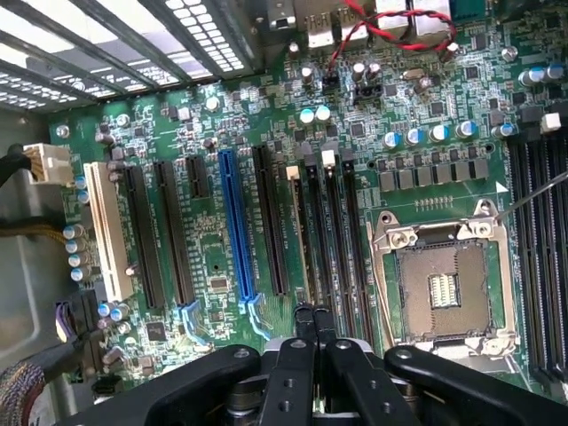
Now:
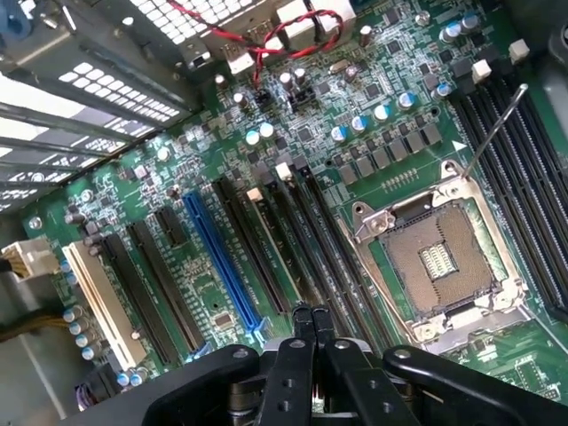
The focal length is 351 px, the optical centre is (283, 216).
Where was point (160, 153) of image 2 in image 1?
[209, 101]
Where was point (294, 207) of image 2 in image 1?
[324, 196]
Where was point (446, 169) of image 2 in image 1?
[481, 207]
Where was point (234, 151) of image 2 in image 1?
[283, 123]
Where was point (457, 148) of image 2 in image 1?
[498, 190]
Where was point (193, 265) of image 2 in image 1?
[206, 221]
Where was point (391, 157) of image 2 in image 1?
[434, 178]
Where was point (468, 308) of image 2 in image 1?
[457, 344]
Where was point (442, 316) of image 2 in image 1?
[430, 344]
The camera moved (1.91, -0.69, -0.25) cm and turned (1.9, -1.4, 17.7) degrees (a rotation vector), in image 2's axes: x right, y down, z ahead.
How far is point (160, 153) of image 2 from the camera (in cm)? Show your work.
In image 1: (209, 101)
Lens distortion: small
Without the rotation = (209, 101) rotated by (-1.9, 1.4, -17.7) degrees = (189, 140)
Parallax in x = 189 - 160 = 29 px
Pixels from centre = 189 - 283 = -94 px
Depth = (focal length * move right - pixels from centre * move ahead) / parallax = (351 * 1.91 - (-94) * (-0.25)) / 29 = (670.41 - 23.5) / 29 = 646.91 / 29 = 22.3 cm
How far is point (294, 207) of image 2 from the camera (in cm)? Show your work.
In image 1: (324, 196)
Lens distortion: small
Without the rotation = (324, 196) rotated by (-1.9, 1.4, -17.7) degrees = (326, 195)
Parallax in x = 326 - 294 = 32 px
Pixels from centre = 326 - 283 = 43 px
Depth = (focal length * move right - pixels from centre * move ahead) / parallax = (351 * 1.91 - 43 * (-0.25)) / 32 = (670.41 - (-10.75)) / 32 = 681.16 / 32 = 21.3 cm
